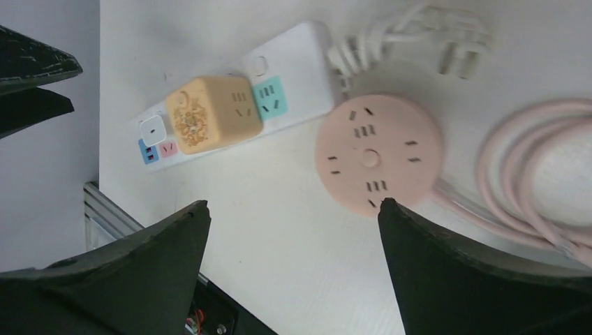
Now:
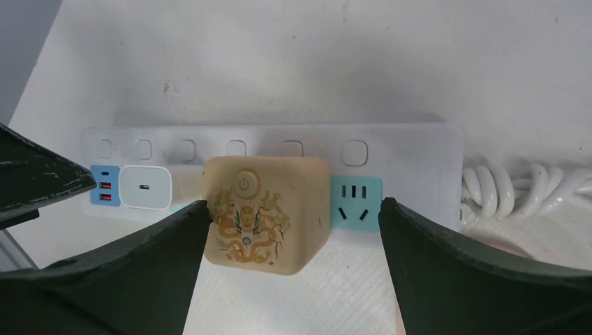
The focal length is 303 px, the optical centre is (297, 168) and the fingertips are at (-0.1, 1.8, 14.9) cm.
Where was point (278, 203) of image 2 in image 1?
[198, 102]
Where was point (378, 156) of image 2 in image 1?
[272, 62]
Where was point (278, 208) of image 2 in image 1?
[199, 105]
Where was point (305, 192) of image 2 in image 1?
[211, 92]
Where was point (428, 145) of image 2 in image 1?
[296, 42]
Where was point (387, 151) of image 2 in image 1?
[275, 56]
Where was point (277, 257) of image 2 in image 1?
[207, 133]
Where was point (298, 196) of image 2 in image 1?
[205, 94]
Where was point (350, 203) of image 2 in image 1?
[266, 100]
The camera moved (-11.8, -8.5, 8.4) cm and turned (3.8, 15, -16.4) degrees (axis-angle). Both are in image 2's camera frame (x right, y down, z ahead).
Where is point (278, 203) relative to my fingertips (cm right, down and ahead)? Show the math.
In image 1: (198, 102)
Lens distortion: small
With the camera's turn undone = (198, 102) rotated by (-3.8, -15, 16.4) degrees = (127, 76)
Parallax in x = 127 − 278 = -151 px
Pixels from centre = 127 − 297 = -170 px
Depth = (focal length × move right − pixels from centre × move ahead) / parallax = (303 × (-11.8) − (-170) × 8.4) / (-151) = (-3575.4 − (-1428)) / (-151) = -2147.4 / (-151) = 14.2 cm
Right of the camera = (x − centre x) × depth / focal length = (278 − 297) × 14.2 / 303 = -0.9 cm
Down from the camera = (y − centre y) × depth / focal length = (203 − 168) × 14.2 / 303 = 1.6 cm
From the fingertips = (right, down, depth) − fingertips = (-0.9, 1.6, 14.2) − (-0.1, 1.8, 14.9) = (-0.8, -0.2, -0.7) cm
Between the fingers? yes
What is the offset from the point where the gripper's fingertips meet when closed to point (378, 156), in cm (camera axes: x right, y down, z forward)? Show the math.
In image 1: (272, 62)
Lens distortion: small
With the camera's turn undone = (272, 62) rotated by (-3.8, -15, 16.4) degrees = (221, 66)
Parallax in x = 221 − 378 = -157 px
Pixels from centre = 221 − 297 = -76 px
Depth = (focal length × move right − pixels from centre × move ahead) / parallax = (303 × (-11.8) − (-76) × 8.4) / (-157) = (-3575.4 − (-638.4)) / (-157) = -2937 / (-157) = 18.7 cm
Right of the camera = (x − centre x) × depth / focal length = (378 − 297) × 18.7 / 303 = 5.0 cm
Down from the camera = (y − centre y) × depth / focal length = (156 − 168) × 18.7 / 303 = -0.7 cm
From the fingertips = (right, down, depth) − fingertips = (5.0, -0.7, 18.7) − (-0.1, 1.8, 14.9) = (5.1, -2.5, 3.8) cm
Between the fingers? no
